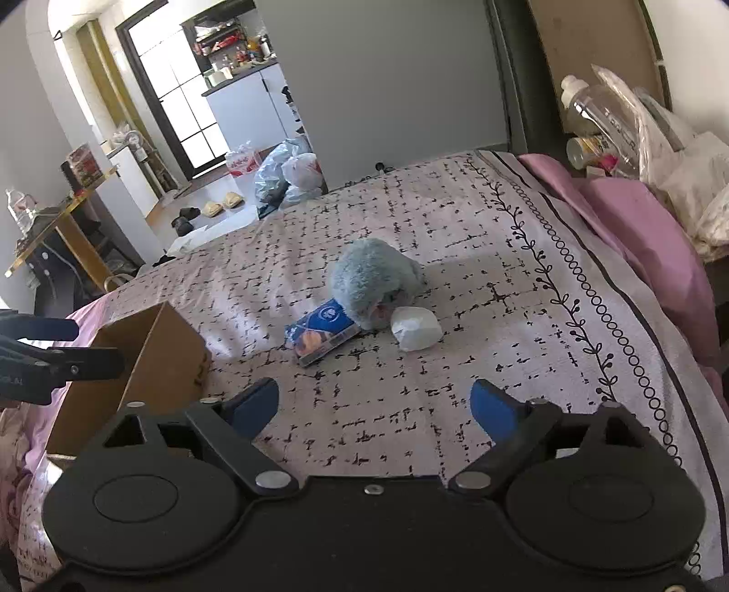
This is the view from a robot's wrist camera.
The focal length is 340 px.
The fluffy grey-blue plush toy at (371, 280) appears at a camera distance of 31.5 centimetres.
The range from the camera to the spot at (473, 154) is 56.6 centimetres.
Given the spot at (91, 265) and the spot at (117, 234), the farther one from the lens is the spot at (117, 234).
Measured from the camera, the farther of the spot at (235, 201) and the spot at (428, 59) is the spot at (235, 201).
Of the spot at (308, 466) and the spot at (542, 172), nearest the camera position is the spot at (308, 466).
